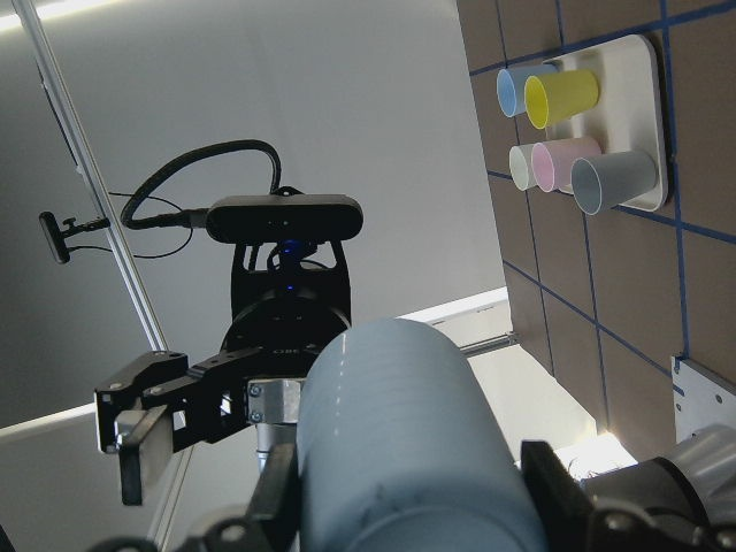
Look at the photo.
Estimate the distance from the camera to the point at column 648, row 393.
Answer: 0.86 m
From where the camera is, is the point at column 334, row 510 the more distant one compared to the point at column 22, row 334? Reply YES or NO.
Answer: NO
Along the viewing direction, how far away is the point at column 215, row 104?
Answer: 1.98 m
Measure the straight-line distance from the point at column 215, row 104 to the point at column 648, row 393.
Answer: 1.73 m
How far off is the point at column 97, row 342 from whoever took this picture?
Answer: 2.26 m
